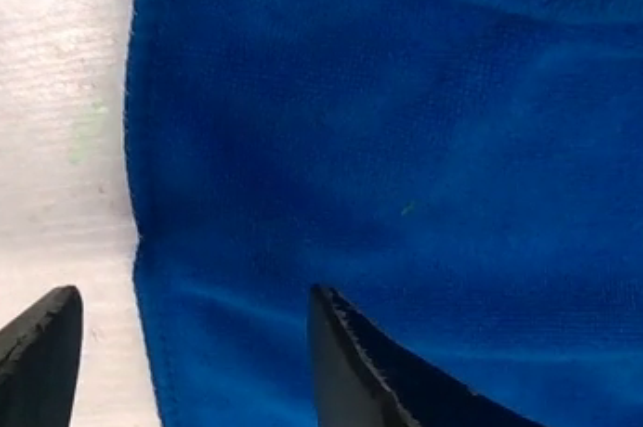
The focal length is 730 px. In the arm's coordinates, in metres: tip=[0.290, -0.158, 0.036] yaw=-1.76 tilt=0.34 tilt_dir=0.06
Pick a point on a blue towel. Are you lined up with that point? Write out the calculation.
Blue towel: pixel (474, 52)
Spot straight below the gripper: (209, 232)
Offset right in the image ≈ 0.053 m
Offset up in the image ≈ 0.046 m
Image right, in the arm's axes = (cos(yaw), sin(yaw)) = (cos(-1.76), sin(-1.76)) = (-0.188, -0.982)
Image up, in the arm's axes = (-sin(yaw), cos(yaw)) = (0.982, -0.188)
Move = offset right × image right + offset up × image up = 0.053 × (-0.188, -0.982) + 0.046 × (0.982, -0.188) = (0.035, -0.061) m
New position = tip + move = (0.290, -0.158) + (0.035, -0.061) = (0.325, -0.219) m
Distance to move = √(0.035² + (-0.061)²) = 0.070 m
Lined up (within 0.02 m)? 0.070 ≥ 0.02, so no
